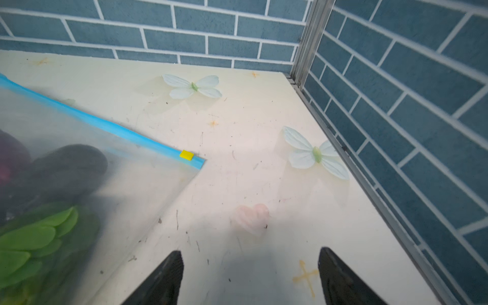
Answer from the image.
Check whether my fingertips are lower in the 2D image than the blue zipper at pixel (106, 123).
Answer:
Yes.
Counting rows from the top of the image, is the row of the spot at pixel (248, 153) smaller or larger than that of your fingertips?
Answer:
Smaller.
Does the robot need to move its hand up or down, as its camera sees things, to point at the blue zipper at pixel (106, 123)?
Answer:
Up.
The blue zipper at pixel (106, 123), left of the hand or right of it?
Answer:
Left.
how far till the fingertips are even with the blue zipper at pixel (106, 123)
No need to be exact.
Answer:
~15cm.
